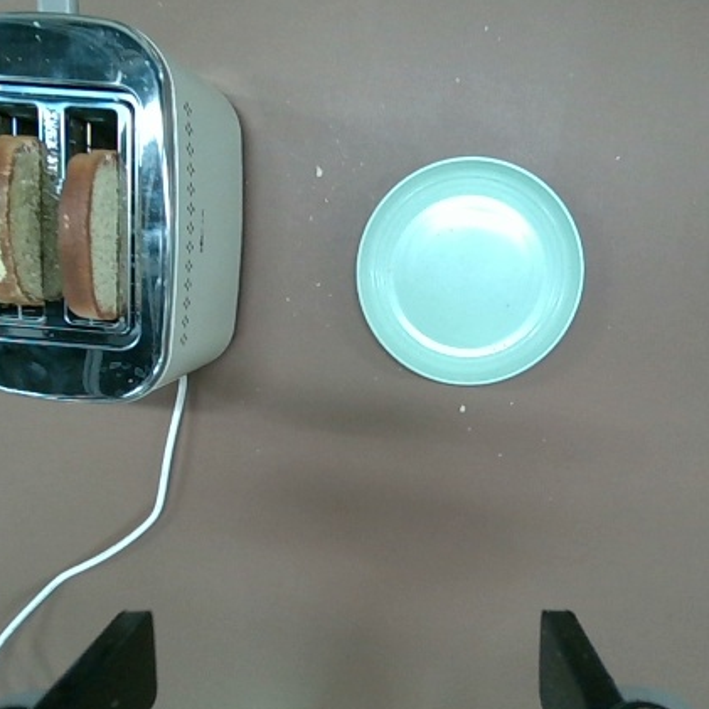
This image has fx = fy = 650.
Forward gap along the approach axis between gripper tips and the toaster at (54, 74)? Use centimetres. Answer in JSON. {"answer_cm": 26.1}
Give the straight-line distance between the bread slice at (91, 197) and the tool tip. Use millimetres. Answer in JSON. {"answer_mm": 324}
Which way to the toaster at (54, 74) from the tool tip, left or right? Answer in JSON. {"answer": "left"}
